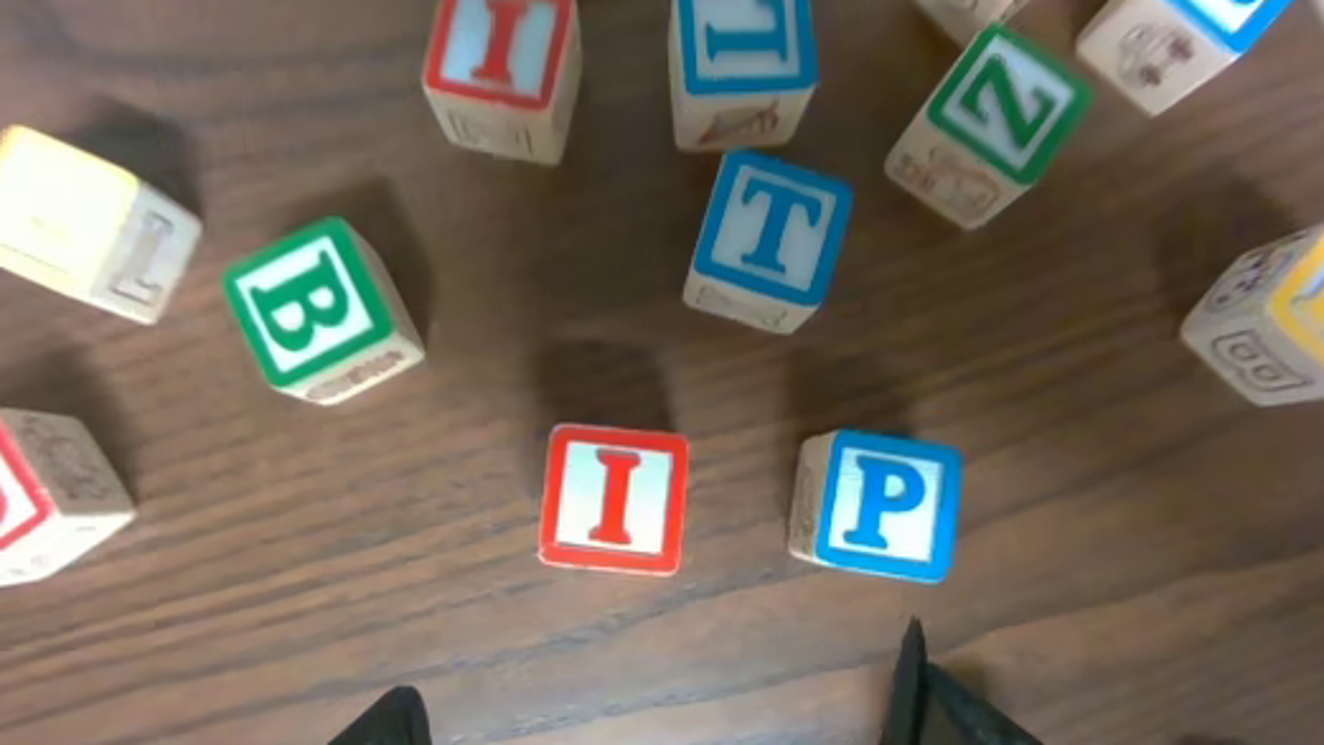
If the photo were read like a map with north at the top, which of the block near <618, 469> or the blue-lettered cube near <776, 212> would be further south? the block
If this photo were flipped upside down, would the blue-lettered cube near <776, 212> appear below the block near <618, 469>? yes
